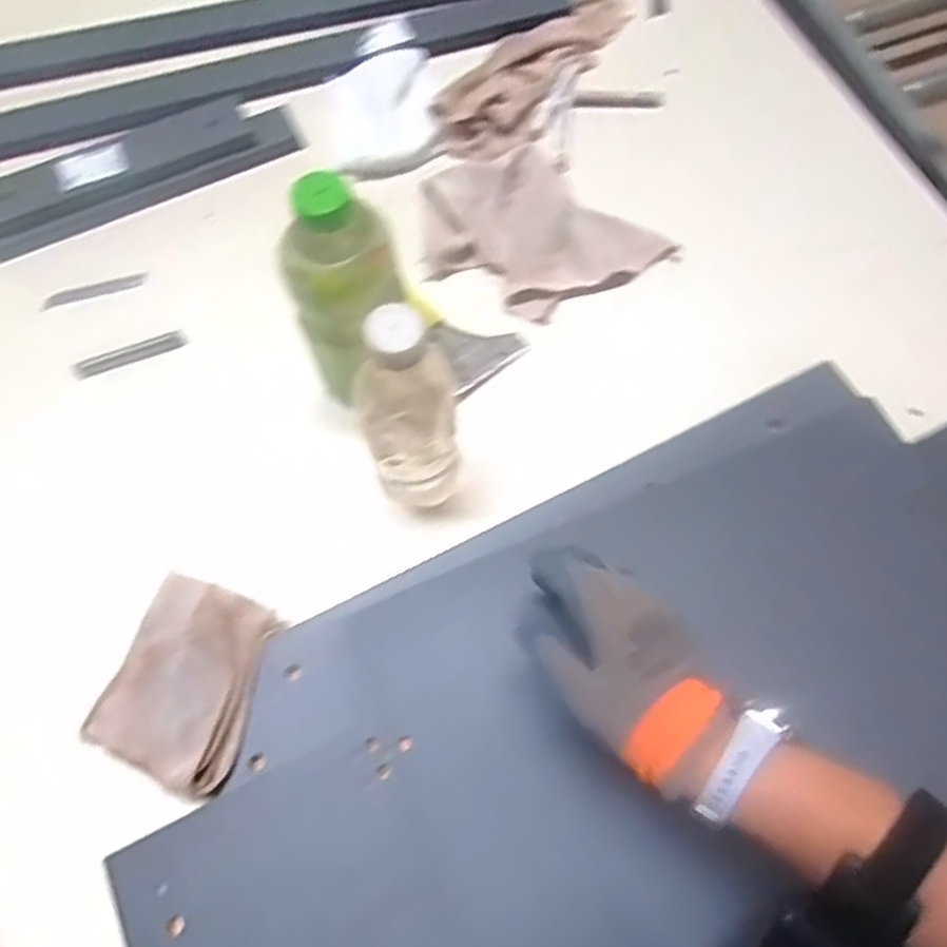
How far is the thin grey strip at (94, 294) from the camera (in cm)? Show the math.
Endpoints: (43, 303), (147, 278)
Real span ≈ 10.6 cm
Span in the image = √((147 - 43)² + (303 - 278)²) = 107 px
Focal length ≈ 730 px
Depth = focal length × real span / span in the image = 730 × 10.6 / 107 = 72.3 cm
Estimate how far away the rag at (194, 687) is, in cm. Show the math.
Endpoints: (243, 595), (144, 773)
Real span ≈ 15.6 cm
Span in the image = √((243 - 144)² + (773 - 595)²) = 204 px
Depth = focal length × real span / span in the image = 730 × 15.6 / 204 = 55.8 cm
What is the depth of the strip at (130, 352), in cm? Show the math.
Endpoints: (73, 372), (185, 337)
Real span ≈ 11.4 cm
Span in the image = √((185 - 73)² + (372 - 337)²) = 117 px
Depth = focal length × real span / span in the image = 730 × 11.4 / 117 = 71.1 cm
